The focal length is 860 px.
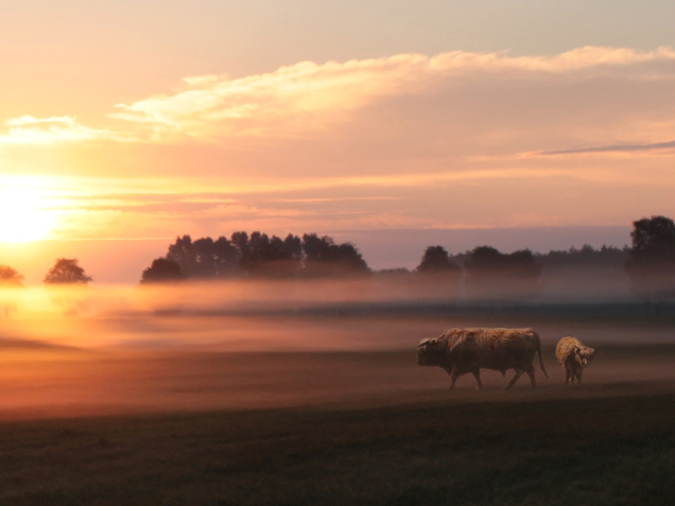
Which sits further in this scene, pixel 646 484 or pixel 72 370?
pixel 72 370

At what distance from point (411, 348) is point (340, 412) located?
45.6 meters

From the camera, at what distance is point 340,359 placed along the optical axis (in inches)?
2505

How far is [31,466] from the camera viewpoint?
21953 millimetres

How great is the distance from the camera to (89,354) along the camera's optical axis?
75.6 metres

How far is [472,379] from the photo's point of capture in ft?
149

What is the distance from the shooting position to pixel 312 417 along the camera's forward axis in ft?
96.2

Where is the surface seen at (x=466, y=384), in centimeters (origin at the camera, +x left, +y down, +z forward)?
(-603, 619, 4110)

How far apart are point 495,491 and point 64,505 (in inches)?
380

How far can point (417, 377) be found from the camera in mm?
46427

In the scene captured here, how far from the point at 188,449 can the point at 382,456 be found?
5412 mm

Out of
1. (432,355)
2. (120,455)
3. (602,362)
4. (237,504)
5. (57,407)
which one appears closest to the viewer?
(237,504)

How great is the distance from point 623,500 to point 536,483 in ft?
6.80

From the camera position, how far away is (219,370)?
55.4 meters

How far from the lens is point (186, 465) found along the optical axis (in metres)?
22.0

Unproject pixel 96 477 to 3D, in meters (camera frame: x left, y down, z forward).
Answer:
(5.88, 5.49, 20.69)

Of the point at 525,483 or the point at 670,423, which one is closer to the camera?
the point at 525,483

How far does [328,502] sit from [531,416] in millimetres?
11468

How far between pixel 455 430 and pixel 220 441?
6987mm

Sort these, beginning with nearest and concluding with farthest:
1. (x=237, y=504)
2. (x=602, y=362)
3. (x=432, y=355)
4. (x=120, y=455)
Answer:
(x=237, y=504), (x=120, y=455), (x=432, y=355), (x=602, y=362)

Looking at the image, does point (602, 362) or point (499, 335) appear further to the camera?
point (602, 362)

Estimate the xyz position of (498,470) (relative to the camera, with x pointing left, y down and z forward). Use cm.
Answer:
(-395, 538, 2166)

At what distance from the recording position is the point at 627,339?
8119cm
